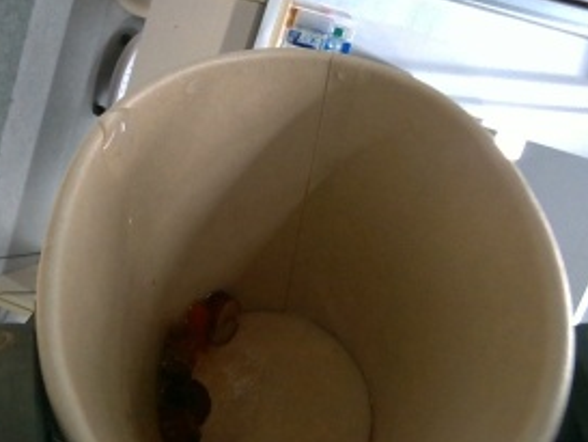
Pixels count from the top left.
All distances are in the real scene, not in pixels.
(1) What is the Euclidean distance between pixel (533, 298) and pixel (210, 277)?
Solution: approx. 0.092m
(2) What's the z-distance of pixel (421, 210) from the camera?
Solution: approx. 0.100m
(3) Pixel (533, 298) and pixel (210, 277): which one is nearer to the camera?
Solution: pixel (533, 298)
